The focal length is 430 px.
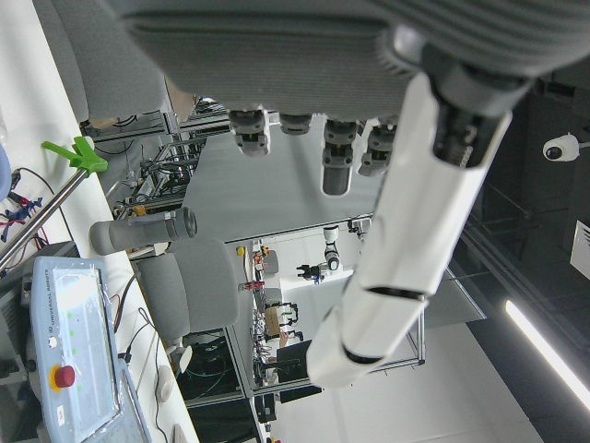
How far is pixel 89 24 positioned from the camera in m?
1.214

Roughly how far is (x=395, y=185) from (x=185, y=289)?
195.3cm

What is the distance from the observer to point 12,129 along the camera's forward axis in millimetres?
754

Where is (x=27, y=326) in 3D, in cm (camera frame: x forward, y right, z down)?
(59.6, -37.8, 15.0)

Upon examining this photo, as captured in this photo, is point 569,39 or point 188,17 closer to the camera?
point 569,39

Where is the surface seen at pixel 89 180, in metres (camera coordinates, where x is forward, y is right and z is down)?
(1.010, -0.489, -0.093)

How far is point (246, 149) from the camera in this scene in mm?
243

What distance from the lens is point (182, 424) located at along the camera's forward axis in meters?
1.329

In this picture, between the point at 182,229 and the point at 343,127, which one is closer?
the point at 343,127

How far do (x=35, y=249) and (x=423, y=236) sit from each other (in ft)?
2.527

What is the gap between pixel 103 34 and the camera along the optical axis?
4.070 feet

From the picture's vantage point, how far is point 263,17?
0.387 ft

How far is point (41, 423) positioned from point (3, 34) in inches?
26.44

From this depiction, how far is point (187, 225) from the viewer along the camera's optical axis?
969 millimetres

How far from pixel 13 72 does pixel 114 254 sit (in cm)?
45.5

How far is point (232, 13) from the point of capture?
118mm

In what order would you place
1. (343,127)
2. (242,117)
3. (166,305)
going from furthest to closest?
(166,305), (343,127), (242,117)

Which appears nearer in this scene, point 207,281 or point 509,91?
point 509,91

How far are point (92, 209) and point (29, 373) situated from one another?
49.3 centimetres

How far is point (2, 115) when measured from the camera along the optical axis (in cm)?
72.4

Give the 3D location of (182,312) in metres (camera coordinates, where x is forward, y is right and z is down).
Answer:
(1.974, -0.529, 0.430)

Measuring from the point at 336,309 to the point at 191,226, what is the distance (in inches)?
30.63

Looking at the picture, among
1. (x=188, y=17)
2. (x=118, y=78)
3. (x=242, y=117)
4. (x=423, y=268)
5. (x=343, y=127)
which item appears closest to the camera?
(x=188, y=17)
